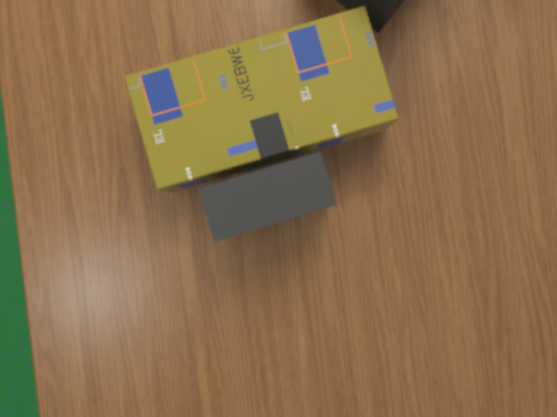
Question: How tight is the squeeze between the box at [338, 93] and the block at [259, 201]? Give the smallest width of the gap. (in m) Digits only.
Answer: 0.007

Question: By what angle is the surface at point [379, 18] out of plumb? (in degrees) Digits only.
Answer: 0

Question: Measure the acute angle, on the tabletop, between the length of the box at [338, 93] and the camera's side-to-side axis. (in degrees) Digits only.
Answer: 16

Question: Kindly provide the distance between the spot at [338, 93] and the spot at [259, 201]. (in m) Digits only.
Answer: 0.088

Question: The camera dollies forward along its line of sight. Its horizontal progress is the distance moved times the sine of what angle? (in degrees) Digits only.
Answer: 1

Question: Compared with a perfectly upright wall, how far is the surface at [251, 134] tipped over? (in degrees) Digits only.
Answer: 90

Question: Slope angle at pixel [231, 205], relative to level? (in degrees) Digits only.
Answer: 0

